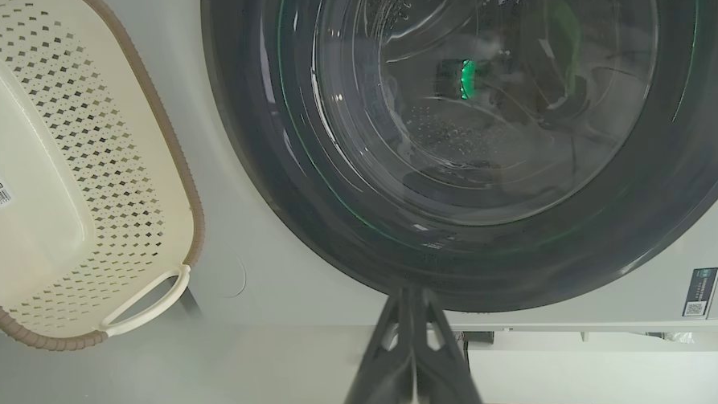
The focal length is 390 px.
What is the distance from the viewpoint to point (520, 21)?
0.382 meters

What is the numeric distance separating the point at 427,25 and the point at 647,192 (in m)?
0.264

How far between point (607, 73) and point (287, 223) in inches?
13.40

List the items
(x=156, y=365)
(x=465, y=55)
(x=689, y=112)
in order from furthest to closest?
(x=156, y=365) → (x=465, y=55) → (x=689, y=112)

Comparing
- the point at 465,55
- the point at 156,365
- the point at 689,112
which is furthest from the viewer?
the point at 156,365

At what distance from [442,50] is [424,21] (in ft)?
0.104

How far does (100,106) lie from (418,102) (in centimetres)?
31.6

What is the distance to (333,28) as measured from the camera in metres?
0.410

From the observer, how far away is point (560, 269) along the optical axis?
37.6 cm

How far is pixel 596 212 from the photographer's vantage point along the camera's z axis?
36.0cm

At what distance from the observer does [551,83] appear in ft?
1.263

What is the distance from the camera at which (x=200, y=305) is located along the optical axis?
540 mm

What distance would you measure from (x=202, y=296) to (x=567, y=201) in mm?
459

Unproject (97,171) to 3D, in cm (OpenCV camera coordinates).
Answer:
(-27.1, -3.0, 44.6)

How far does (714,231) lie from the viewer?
35.6 cm

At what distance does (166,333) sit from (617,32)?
66.1 centimetres

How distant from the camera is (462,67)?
1.354 feet

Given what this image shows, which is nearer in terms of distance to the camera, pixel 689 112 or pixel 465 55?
pixel 689 112

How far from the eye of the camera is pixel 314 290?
0.489 meters

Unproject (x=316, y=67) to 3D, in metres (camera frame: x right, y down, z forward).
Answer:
(-0.040, -0.132, 0.420)

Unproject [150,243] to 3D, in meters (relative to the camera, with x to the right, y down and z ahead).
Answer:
(-0.228, 0.048, 0.459)

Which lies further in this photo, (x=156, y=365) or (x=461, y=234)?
(x=156, y=365)
